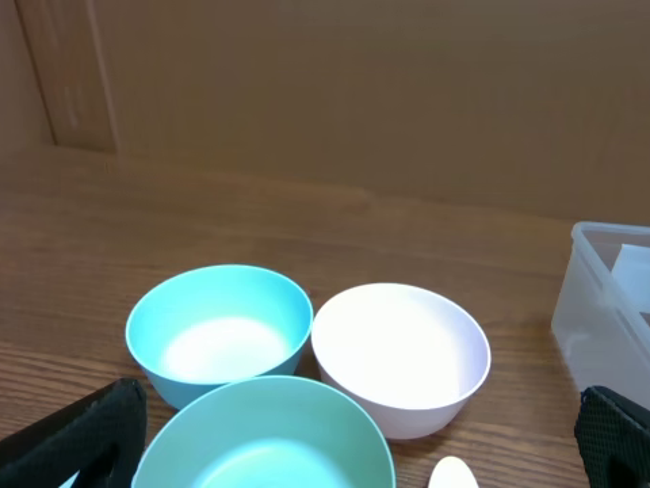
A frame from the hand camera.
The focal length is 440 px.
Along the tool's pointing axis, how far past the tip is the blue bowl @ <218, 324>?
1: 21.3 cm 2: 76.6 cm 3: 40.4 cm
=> 1
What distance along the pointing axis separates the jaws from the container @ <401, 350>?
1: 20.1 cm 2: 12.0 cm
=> 1
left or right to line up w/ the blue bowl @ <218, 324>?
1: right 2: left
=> 2
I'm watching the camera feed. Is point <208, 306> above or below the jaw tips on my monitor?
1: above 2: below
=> 1
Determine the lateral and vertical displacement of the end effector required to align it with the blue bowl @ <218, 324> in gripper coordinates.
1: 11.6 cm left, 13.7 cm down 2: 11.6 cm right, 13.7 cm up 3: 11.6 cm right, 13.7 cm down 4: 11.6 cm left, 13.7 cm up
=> 1
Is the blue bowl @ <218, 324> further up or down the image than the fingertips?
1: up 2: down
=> 1
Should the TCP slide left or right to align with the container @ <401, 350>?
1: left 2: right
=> 2
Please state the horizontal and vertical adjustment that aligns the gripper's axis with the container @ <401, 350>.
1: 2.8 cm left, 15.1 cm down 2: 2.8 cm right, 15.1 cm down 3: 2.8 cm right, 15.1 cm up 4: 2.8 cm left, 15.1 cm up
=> 2
